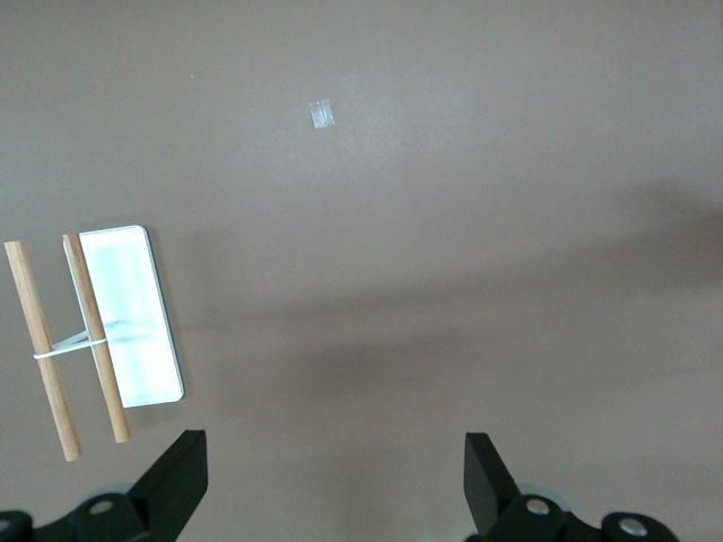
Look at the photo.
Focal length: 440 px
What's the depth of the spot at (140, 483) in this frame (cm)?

11.7 centimetres

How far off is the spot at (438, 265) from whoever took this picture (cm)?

55.8 centimetres

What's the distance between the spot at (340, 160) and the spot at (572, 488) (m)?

0.550 metres

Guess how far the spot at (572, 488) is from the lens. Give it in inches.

24.0 inches

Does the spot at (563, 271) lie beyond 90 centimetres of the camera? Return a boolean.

false

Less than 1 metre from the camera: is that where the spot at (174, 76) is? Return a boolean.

true

